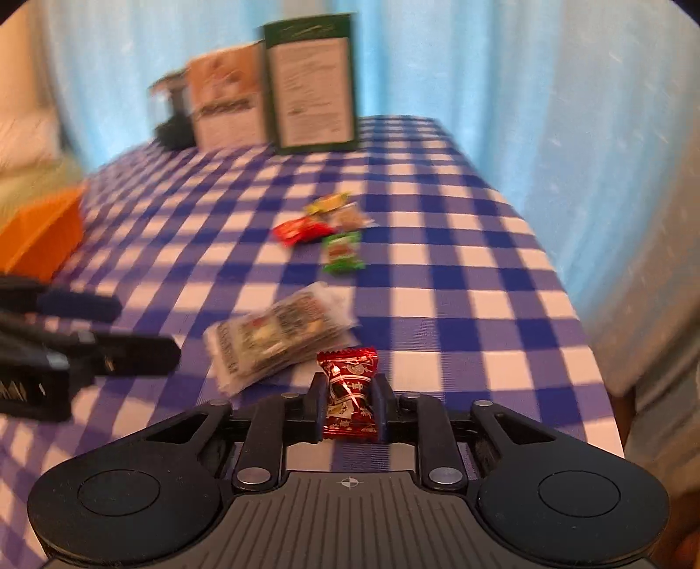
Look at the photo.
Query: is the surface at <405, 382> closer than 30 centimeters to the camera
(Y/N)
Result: Y
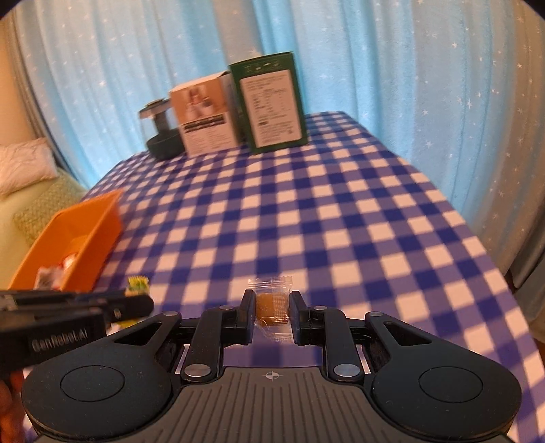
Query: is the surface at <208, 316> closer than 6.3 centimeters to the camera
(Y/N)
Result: N
